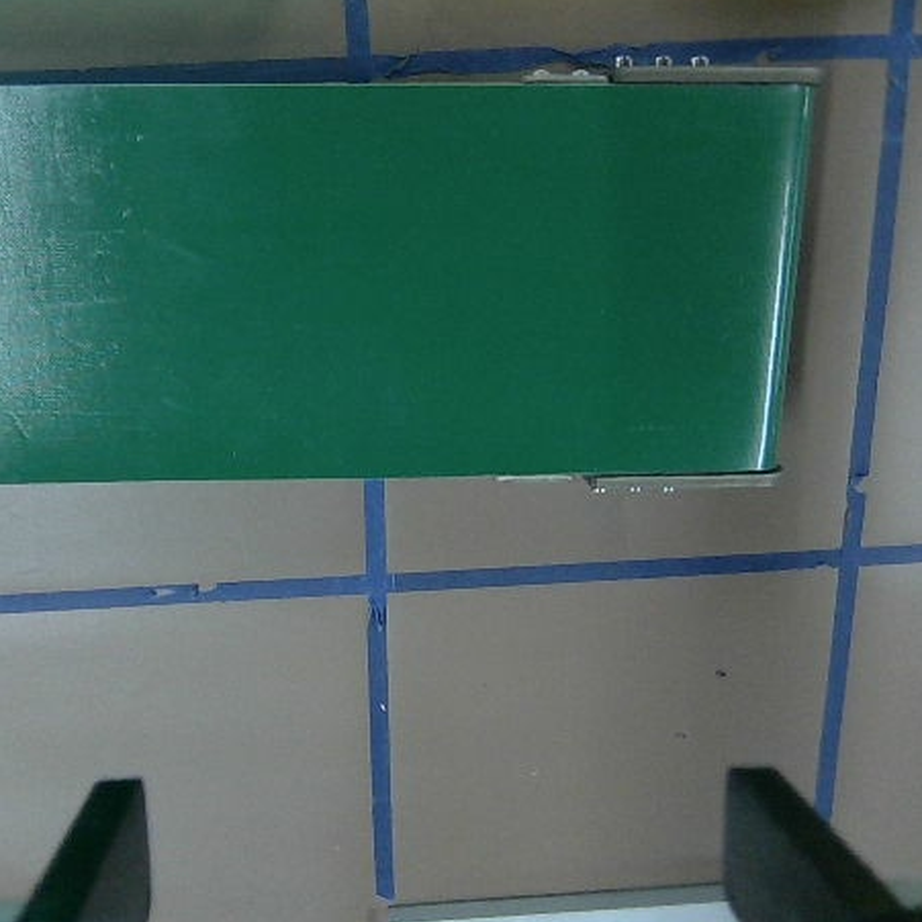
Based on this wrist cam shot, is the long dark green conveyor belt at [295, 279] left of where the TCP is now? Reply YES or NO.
YES
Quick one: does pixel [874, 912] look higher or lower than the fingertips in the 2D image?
lower
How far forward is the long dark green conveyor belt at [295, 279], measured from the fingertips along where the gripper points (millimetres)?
214mm
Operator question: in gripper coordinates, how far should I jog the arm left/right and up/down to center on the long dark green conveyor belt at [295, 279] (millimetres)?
left by 37mm / up by 100mm
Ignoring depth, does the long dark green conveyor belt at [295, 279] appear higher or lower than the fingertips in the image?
higher
